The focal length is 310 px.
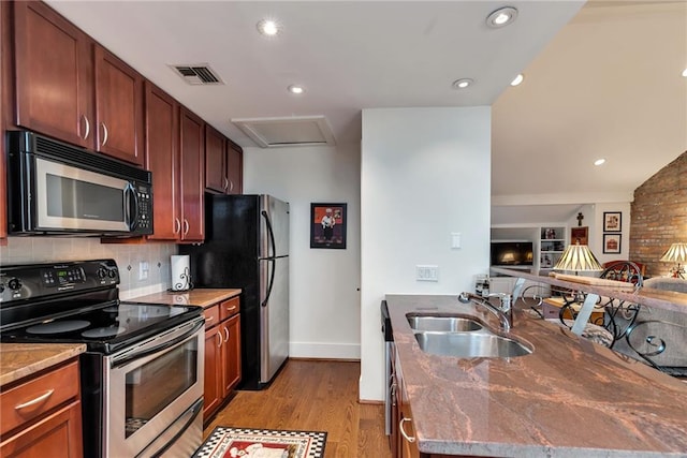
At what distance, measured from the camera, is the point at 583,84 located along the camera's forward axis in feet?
12.7

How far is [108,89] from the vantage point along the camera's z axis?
5.57ft

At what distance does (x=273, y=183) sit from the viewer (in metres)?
3.54

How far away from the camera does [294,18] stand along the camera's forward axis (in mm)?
1422

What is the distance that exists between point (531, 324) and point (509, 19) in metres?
1.49

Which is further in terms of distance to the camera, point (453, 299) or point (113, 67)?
point (453, 299)

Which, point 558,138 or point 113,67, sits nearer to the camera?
point 113,67

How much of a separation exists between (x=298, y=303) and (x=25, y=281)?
2.34m

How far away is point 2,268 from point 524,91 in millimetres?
5016

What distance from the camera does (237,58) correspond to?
5.72ft

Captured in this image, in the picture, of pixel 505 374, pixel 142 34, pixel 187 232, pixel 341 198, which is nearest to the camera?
pixel 505 374

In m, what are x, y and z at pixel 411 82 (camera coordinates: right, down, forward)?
(0.44, -0.95, 2.02)

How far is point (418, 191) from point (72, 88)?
2.13m

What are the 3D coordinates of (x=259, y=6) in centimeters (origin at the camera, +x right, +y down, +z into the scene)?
(-36, -95, 135)

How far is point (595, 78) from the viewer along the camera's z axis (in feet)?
12.5

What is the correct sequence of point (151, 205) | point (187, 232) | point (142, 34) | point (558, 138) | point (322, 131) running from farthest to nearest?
point (558, 138)
point (322, 131)
point (187, 232)
point (151, 205)
point (142, 34)

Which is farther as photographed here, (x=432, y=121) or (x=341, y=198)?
(x=341, y=198)

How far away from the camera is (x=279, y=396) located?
2.68 m

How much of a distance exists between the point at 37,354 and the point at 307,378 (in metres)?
2.26

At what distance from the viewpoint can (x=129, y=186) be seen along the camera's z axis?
179 centimetres

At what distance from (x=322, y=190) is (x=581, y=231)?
20.7 ft

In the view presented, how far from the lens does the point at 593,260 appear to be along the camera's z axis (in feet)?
10.5

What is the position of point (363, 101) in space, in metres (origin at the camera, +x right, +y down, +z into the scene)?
(0.15, -0.94, 2.31)
